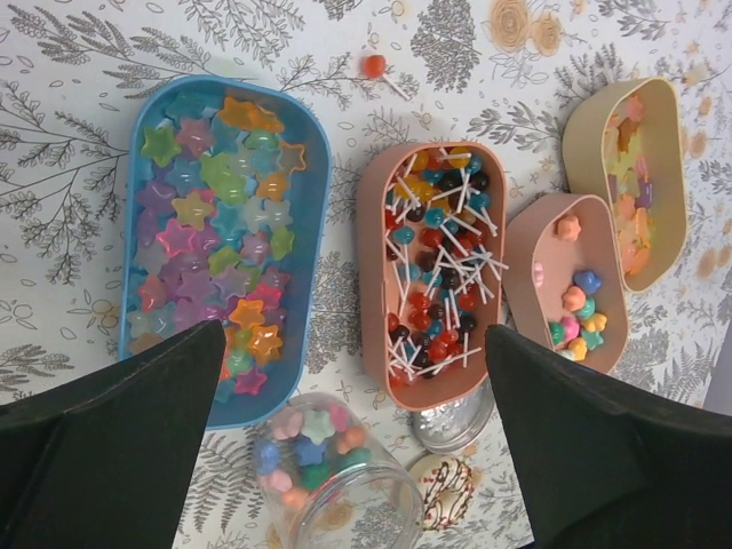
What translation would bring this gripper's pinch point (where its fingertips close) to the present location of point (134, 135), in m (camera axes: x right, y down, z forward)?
(-0.101, -0.084, 0.055)

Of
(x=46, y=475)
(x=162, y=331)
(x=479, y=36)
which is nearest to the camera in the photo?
(x=46, y=475)

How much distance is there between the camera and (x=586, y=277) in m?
0.419

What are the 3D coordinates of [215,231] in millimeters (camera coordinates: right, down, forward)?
(-82, -27, 259)

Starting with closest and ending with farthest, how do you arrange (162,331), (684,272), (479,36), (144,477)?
(144,477) < (162,331) < (479,36) < (684,272)

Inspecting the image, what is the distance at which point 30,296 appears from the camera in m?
0.236

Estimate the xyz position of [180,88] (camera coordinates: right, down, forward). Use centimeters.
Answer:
(-8.7, -9.3, 21.8)

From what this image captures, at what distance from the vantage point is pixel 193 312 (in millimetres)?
264

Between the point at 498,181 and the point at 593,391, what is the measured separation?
0.812ft

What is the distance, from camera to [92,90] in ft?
0.742

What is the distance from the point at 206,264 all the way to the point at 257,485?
0.161 m

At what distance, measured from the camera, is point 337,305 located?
32.4 centimetres

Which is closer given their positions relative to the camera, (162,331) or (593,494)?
(593,494)

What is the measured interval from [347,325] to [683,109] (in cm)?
41.7

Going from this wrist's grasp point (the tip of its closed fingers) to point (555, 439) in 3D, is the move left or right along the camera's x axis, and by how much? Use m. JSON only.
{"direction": "right", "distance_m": 0.045}

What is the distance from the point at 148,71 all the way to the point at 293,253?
12.7cm

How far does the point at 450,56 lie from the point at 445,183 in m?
0.089

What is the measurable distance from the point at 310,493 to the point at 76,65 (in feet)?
0.849

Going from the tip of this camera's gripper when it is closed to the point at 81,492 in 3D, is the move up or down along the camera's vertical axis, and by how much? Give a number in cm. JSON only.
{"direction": "down", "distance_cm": 1.8}

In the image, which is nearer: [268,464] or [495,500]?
[268,464]

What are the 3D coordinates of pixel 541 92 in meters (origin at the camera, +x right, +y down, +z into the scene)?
(0.150, -0.152, 0.362)

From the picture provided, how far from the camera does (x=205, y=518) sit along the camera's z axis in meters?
0.318

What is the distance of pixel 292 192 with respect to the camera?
0.277 meters

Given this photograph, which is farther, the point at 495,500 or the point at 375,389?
the point at 495,500

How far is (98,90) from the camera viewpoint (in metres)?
0.228

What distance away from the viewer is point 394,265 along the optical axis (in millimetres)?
324

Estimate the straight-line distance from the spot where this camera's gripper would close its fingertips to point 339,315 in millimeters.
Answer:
178
